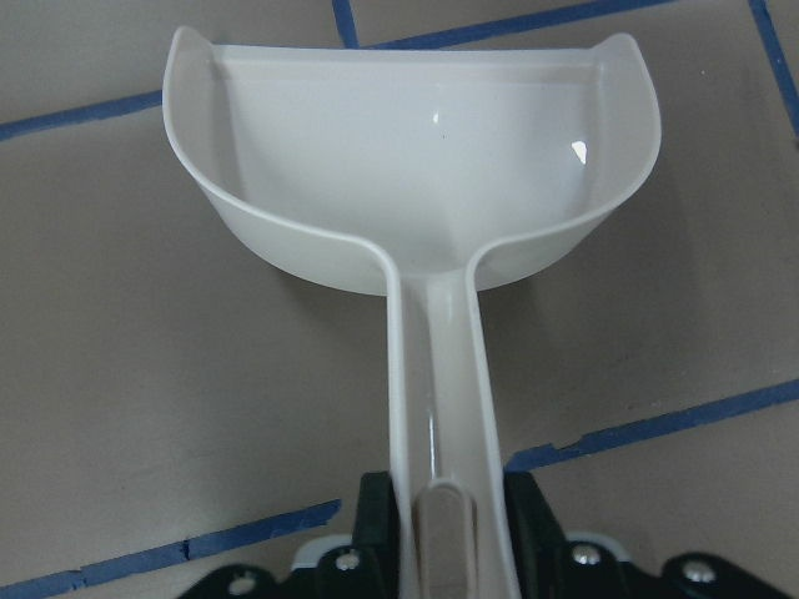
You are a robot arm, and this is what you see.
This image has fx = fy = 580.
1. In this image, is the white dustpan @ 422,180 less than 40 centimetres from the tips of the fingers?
yes
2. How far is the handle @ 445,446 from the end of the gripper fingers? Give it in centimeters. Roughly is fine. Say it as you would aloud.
two centimetres
